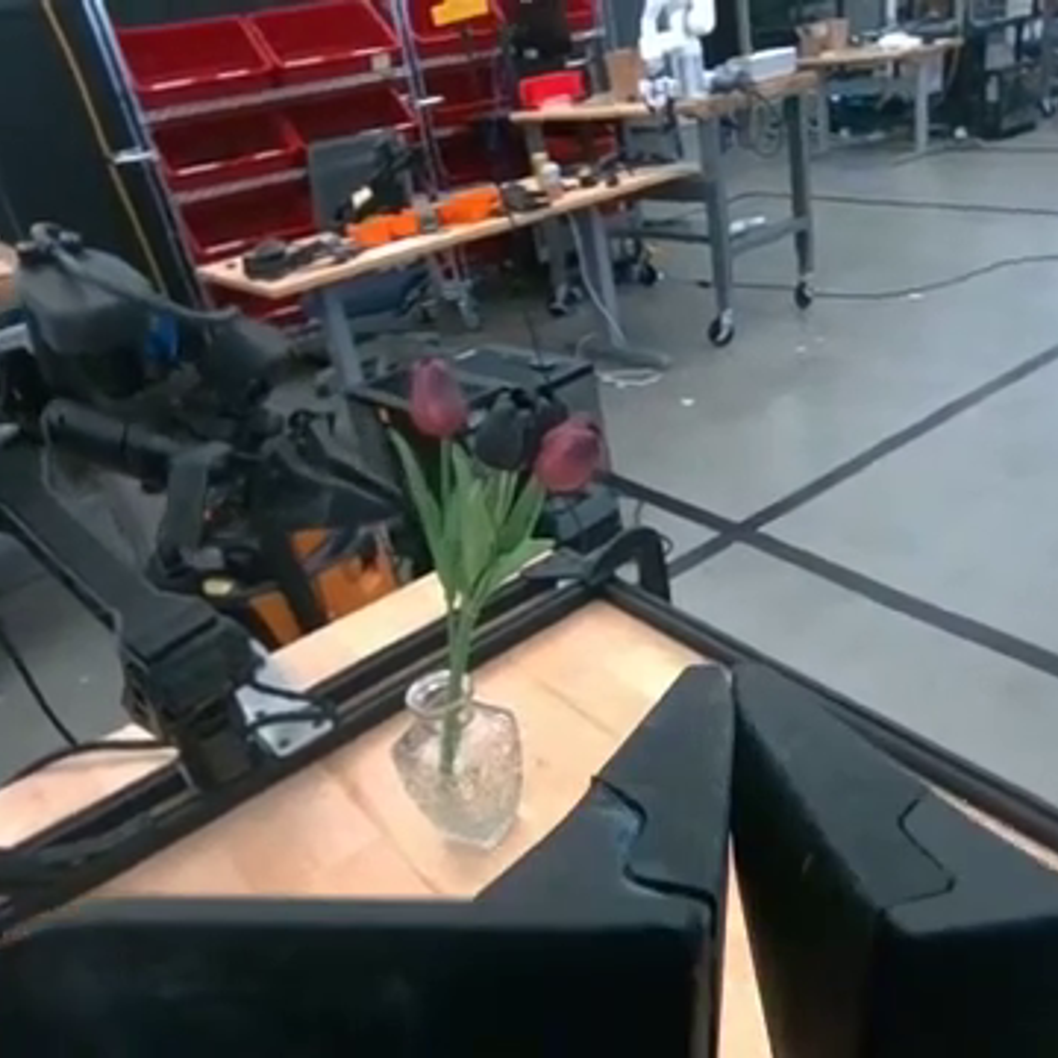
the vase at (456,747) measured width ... 3.6 inches
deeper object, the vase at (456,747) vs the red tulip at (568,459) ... The vase
